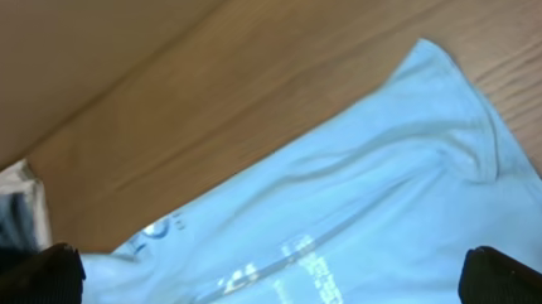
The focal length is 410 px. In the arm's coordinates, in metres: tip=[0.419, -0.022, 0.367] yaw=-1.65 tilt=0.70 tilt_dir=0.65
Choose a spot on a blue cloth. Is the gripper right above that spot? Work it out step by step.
Blue cloth: at (309, 256)
Where the gripper would land: (453, 175)
Gap right in the picture ≈ -0.162 m
Gap up in the picture ≈ -0.104 m
Picture right, in the arm's axes = (cos(yaw), sin(yaw)) = (cos(-1.65), sin(-1.65)) = (-0.079, -0.997)
Picture up, in the arm's axes = (-sin(yaw), cos(yaw)) = (0.997, -0.079)
Move = gap right × picture right + gap up × picture up = -0.162 × (-0.079, -0.997) + (-0.104) × (0.997, -0.079) = (-0.091, 0.170) m
Goal = tip + move = (0.419, -0.022) + (-0.091, 0.170) = (0.328, 0.148) m
Length of the move = √((-0.091)² + 0.170²) = 0.193 m
Lined up (within 0.02 m)? 0.193 ≥ 0.02, so no
